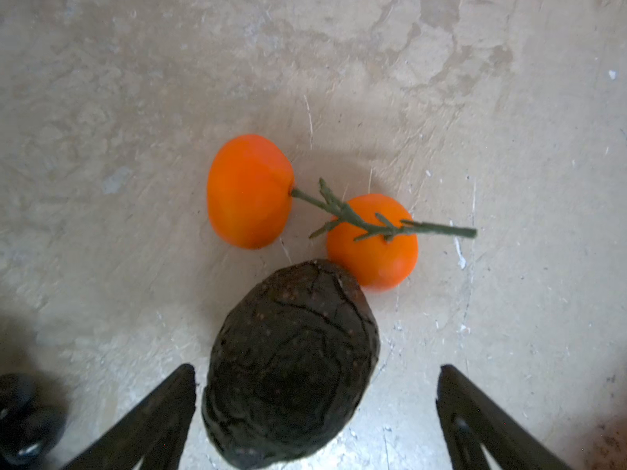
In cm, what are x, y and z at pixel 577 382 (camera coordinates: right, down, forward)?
(15.7, 8.2, 15.6)

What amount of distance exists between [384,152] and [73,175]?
15.4 cm

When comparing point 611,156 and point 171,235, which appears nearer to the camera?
point 171,235

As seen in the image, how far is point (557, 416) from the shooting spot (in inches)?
6.03

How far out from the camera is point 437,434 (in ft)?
0.470

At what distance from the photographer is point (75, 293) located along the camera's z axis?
123 mm

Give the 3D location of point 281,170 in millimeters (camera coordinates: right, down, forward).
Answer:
(-13, -24, 105)

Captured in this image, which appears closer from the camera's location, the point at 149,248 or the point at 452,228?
the point at 149,248

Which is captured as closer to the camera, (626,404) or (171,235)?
(171,235)

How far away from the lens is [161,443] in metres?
0.081

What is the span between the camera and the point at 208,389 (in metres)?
0.080

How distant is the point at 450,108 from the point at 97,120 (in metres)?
0.185

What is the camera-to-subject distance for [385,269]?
114 millimetres

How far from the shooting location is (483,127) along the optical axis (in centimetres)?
15.3

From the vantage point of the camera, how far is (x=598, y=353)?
158 mm

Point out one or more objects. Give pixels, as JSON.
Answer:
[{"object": "dark avocado", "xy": [291, 367]}]

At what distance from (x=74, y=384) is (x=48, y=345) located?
0.020m

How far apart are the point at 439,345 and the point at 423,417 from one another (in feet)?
0.121
